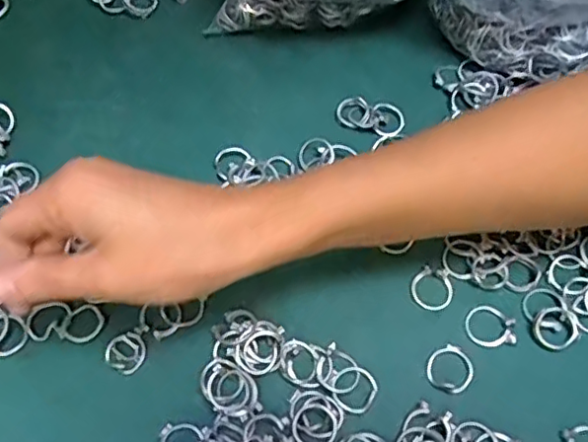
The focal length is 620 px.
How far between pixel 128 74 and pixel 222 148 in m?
0.086

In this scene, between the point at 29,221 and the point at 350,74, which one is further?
the point at 350,74

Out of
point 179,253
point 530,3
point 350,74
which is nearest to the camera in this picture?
point 179,253

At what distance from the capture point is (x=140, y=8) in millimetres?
425

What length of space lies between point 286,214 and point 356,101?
15.7 cm

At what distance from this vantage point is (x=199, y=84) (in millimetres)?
394

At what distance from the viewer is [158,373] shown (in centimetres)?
30.7

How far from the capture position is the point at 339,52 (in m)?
0.401

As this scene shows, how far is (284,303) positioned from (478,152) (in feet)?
0.421

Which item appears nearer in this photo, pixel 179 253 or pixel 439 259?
pixel 179 253

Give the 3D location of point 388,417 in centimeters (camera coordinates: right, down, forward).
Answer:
(4.5, 9.4, 29.3)

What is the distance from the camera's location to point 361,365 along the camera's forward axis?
1.004 feet

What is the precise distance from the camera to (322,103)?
385 mm

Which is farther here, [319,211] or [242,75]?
[242,75]

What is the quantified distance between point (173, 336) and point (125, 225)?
10.1 centimetres

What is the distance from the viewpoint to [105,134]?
1.218 ft

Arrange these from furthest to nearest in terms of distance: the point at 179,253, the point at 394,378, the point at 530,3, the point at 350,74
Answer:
the point at 350,74 > the point at 530,3 > the point at 394,378 > the point at 179,253

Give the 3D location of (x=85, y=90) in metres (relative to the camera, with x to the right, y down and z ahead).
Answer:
(-0.132, -0.083, 0.388)

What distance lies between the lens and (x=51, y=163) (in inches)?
14.22

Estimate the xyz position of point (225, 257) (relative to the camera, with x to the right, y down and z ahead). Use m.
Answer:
(-0.027, 0.014, 0.239)

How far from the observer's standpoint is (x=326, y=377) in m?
0.301

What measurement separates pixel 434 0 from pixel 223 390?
11.20 inches

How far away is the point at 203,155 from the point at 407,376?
0.171 meters
